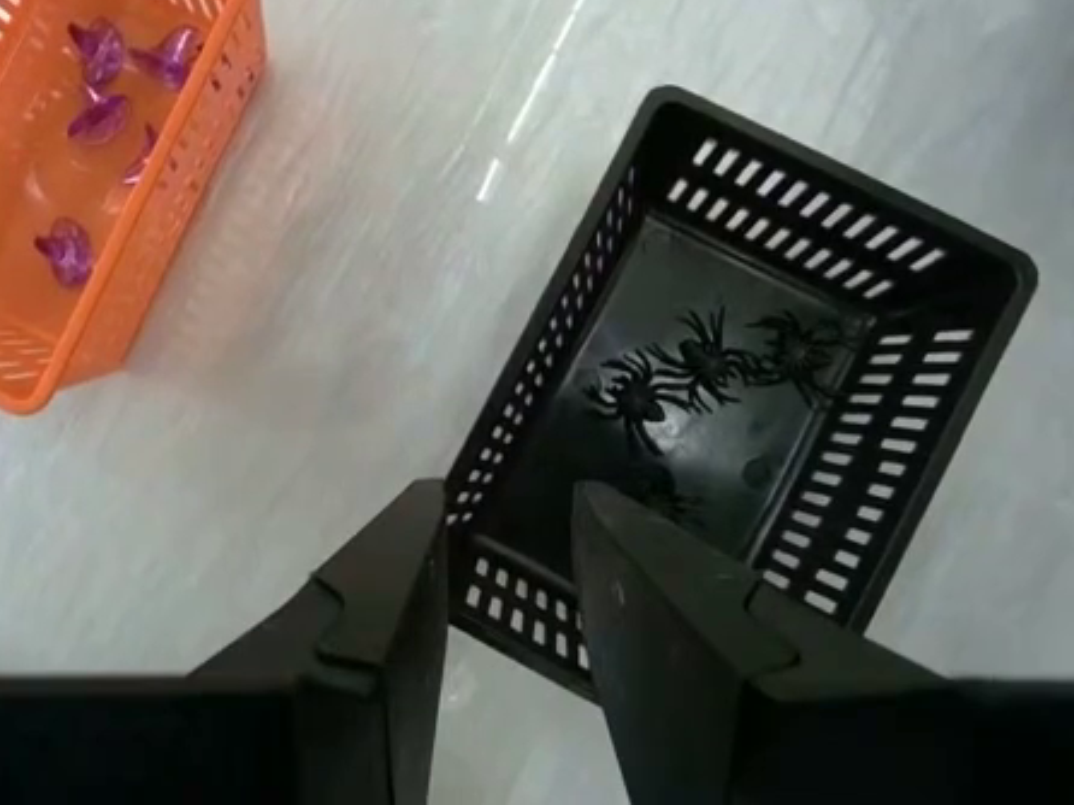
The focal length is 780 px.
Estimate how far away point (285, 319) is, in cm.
27.0
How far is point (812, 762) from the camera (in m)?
0.050
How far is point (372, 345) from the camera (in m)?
0.267
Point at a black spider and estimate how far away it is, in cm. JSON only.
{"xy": [800, 345], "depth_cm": 25.4}
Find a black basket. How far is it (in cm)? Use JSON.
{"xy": [740, 239], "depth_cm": 25.1}
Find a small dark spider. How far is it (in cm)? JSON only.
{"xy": [634, 396], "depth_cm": 25.6}
